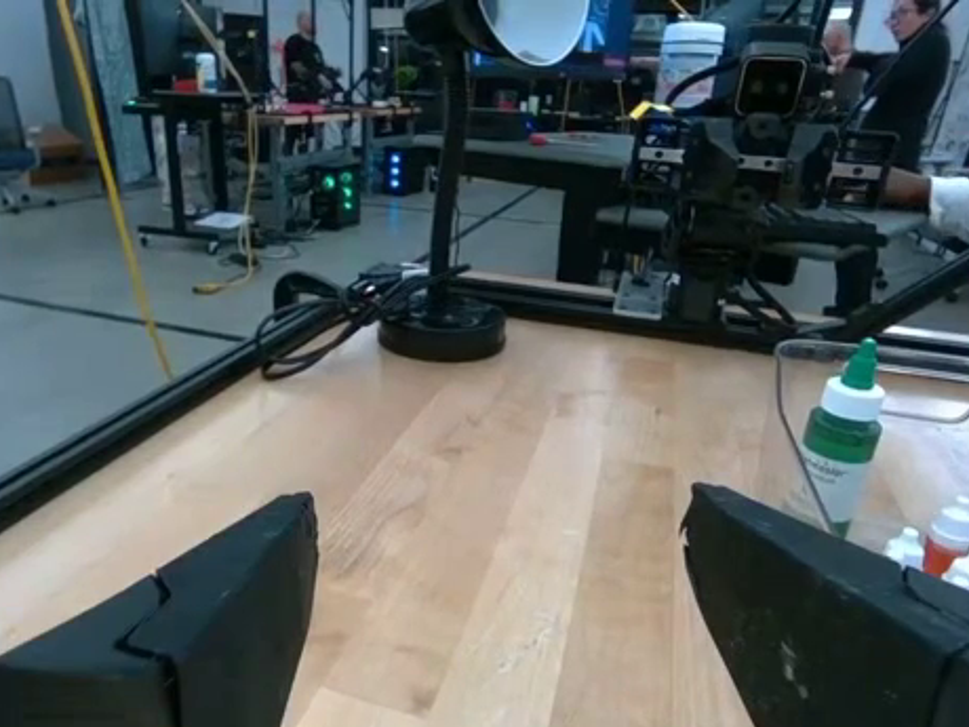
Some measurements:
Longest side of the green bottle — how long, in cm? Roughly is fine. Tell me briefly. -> About 9cm.
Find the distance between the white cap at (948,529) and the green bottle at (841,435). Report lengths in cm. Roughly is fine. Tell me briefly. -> Best guess: 6cm.
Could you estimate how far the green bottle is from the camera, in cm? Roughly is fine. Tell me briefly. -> 36cm, roughly.
